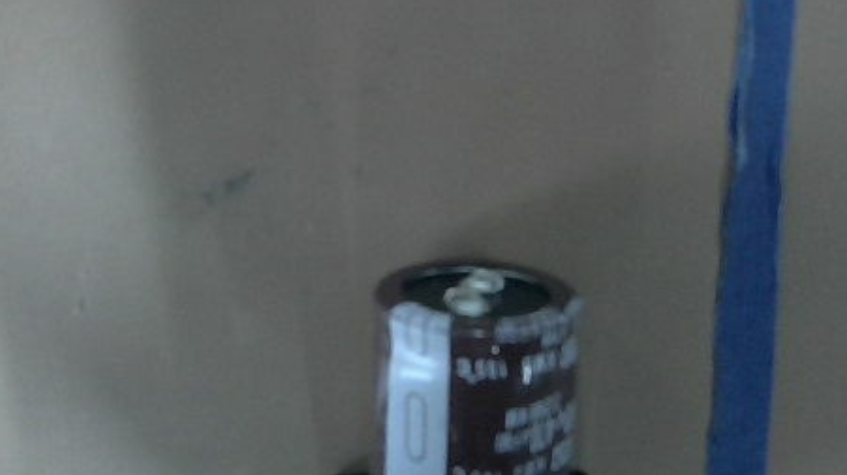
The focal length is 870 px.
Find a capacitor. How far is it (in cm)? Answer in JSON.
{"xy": [477, 335], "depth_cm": 12.0}
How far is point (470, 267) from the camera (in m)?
0.140
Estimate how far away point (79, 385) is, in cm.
14.4
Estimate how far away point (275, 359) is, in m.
0.145
